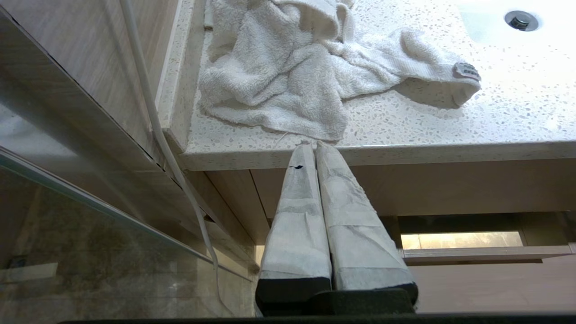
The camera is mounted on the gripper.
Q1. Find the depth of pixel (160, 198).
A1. 302 millimetres

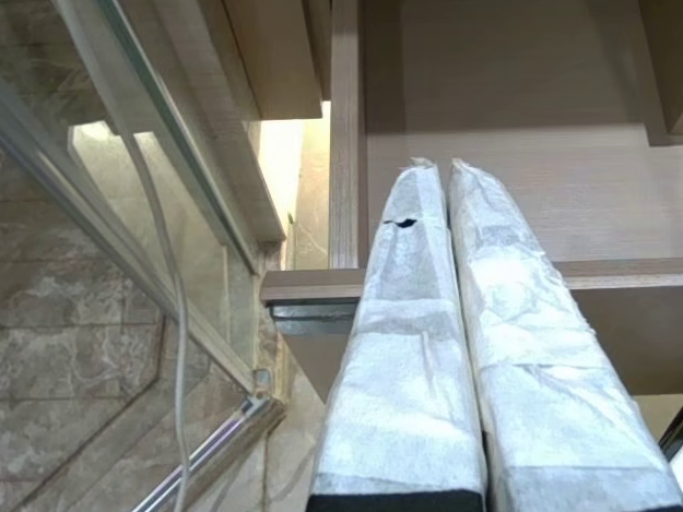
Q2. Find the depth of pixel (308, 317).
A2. 335 millimetres

